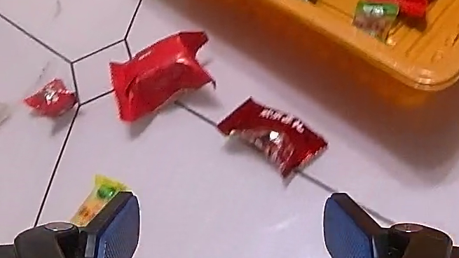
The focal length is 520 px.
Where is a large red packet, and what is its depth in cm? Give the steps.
Position in the image: (160, 73)
Edge pixels: (148, 45), (173, 100)
Apparent span = √((173 − 148)² + (100 − 45)²) = 60 px
Real span ≈ 3.8 cm
Depth = focal length × real span / apparent span = 520 × 3.8 / 60 = 32.9 cm
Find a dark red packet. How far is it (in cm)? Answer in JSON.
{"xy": [275, 137], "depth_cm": 28.4}
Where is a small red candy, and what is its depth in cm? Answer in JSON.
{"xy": [51, 97], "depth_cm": 33.5}
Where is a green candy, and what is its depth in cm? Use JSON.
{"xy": [377, 16], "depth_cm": 32.1}
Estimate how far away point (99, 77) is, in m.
0.367
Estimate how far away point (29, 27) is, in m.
0.424
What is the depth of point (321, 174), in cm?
28.0
